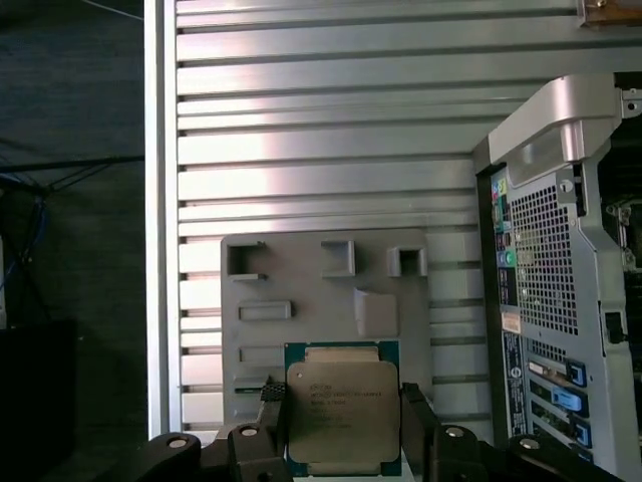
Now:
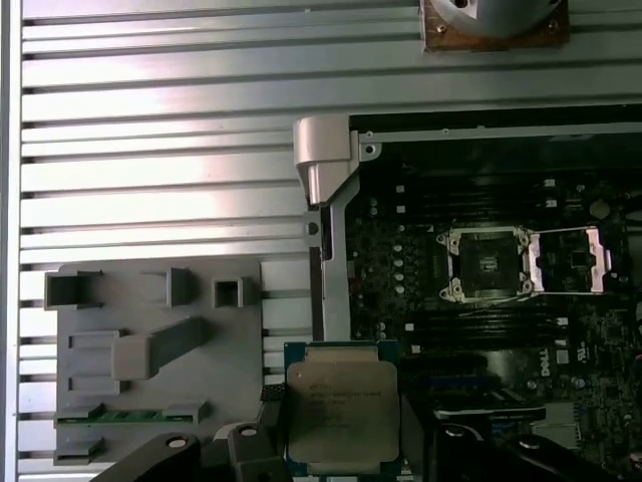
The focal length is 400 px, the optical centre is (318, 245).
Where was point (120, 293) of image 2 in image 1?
[285, 265]
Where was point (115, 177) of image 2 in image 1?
[275, 149]
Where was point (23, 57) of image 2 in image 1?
[177, 31]
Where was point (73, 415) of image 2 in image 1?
[251, 385]
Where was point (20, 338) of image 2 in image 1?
[181, 311]
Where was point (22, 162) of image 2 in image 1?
[178, 135]
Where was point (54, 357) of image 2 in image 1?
[217, 330]
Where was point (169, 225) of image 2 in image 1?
[330, 197]
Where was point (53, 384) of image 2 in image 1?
[217, 356]
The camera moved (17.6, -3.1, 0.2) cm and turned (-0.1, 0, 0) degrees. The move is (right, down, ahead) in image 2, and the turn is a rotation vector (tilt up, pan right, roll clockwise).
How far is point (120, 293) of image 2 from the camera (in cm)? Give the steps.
Same point in image 1: (285, 265)
Lens distortion: small
Corrected for the turn = (285, 265) rotated by (0.1, 0, 0) degrees = (285, 264)
Parallax in x = 285 − 120 = 165 px
Pixels from centre = 285 − 318 = -33 px
Depth = (focal length × move right − pixels from centre × move ahead) / parallax = (400 × 17.6 − (-33) × 0.2) / 165 = (7040 − (-6.6)) / 165 = 7046.6 / 165 = 42.7 cm
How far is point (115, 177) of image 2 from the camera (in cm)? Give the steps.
Same point in image 1: (275, 149)
Lens distortion: small
Corrected for the turn = (275, 149) rotated by (0.1, 0, 0) degrees = (275, 148)
Parallax in x = 275 − 115 = 160 px
Pixels from centre = 275 − 318 = -43 px
Depth = (focal length × move right − pixels from centre × move ahead) / parallax = (400 × 17.6 − (-43) × 0.2) / 160 = (7040 − (-8.6)) / 160 = 7048.6 / 160 = 44.1 cm
